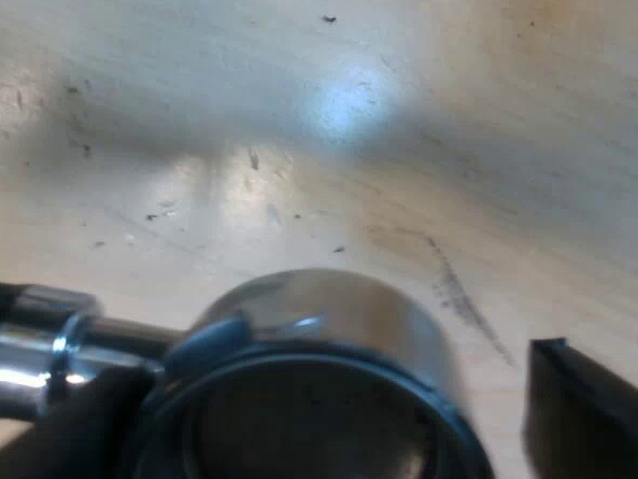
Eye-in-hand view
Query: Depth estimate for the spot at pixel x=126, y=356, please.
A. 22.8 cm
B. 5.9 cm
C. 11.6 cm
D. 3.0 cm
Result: C
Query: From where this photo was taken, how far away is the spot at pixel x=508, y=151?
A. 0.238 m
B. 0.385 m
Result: A
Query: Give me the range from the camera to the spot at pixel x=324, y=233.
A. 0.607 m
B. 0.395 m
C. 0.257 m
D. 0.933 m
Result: C
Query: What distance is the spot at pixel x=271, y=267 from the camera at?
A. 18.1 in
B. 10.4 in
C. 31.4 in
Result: B
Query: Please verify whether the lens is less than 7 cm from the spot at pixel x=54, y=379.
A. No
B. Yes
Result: A
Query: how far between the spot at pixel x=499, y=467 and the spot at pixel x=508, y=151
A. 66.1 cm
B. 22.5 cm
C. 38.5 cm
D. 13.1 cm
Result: D
